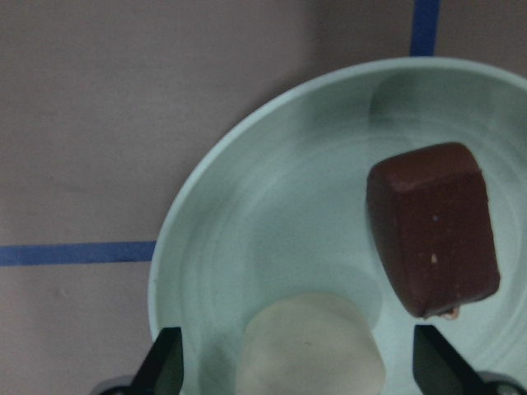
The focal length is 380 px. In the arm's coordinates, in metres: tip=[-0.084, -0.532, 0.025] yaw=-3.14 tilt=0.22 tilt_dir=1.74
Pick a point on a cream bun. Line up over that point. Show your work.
Cream bun: pixel (309, 346)
Where the gripper would land: (295, 335)
Offset right in the image ≈ 0.004 m
Offset up in the image ≈ 0.006 m (as if seen from straight overhead; perspective puts the point's pixel below the landing spot)
Image right, in the arm's axes = (cos(yaw), sin(yaw)) = (cos(-3.14), sin(-3.14)) = (-1.000, -0.002)
Image up, in the arm's axes = (-sin(yaw), cos(yaw)) = (0.002, -1.000)
Move = offset right × image right + offset up × image up = 0.004 × (-1.000, -0.002) + 0.006 × (0.002, -1.000) = (-0.004, -0.006) m
Goal = tip + move = (-0.084, -0.532) + (-0.004, -0.006) = (-0.088, -0.538) m
Distance to move = √((-0.004)² + (-0.006)²) = 0.007 m
Lined up already (within 0.02 m)? 0.007 < 0.02, so yes
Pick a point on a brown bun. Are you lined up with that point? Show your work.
Brown bun: pixel (432, 225)
Where the gripper would land: (295, 335)
Offset right in the image ≈ 0.042 m
Offset up in the image ≈ 0.057 m
Image right, in the arm's axes = (cos(yaw), sin(yaw)) = (cos(-3.14), sin(-3.14)) = (-1.000, -0.002)
Image up, in the arm's axes = (-sin(yaw), cos(yaw)) = (0.002, -1.000)
Move = offset right × image right + offset up × image up = 0.042 × (-1.000, -0.002) + 0.057 × (0.002, -1.000) = (-0.042, -0.057) m
Goal = tip + move = (-0.084, -0.532) + (-0.042, -0.057) = (-0.126, -0.589) m
Distance to move = √((-0.042)² + (-0.057)²) = 0.071 m
Lined up (within 0.02 m)? 0.071 ≥ 0.02, so no
